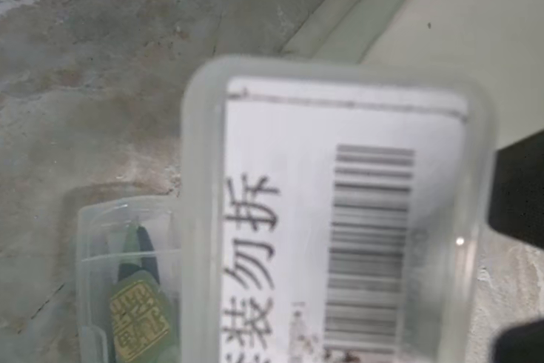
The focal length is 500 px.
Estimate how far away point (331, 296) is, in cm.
7.4
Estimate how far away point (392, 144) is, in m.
0.07
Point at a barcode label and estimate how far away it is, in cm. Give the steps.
Pixel: (373, 172)
Opposite edges: (326, 292), (401, 297)
Span in pixels = √((401 - 326)² + (297 - 292)²) = 75 px
Actual span ≈ 1.1 cm
Depth = focal length · actual span / span in pixels = 500 · 1.1 / 75 = 7.3 cm
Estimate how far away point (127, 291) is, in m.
0.20
